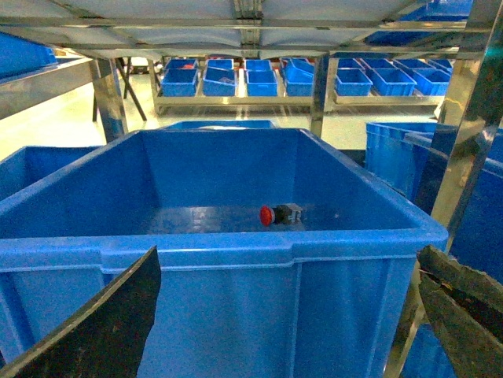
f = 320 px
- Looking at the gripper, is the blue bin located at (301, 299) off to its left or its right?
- The blue bin located at (301, 299)? right.
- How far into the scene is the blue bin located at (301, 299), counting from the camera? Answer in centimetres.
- It's 23.4 centimeters away.
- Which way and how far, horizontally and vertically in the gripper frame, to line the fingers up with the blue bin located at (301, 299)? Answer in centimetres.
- It's 2.4 centimeters to the right and 11.4 centimeters down.
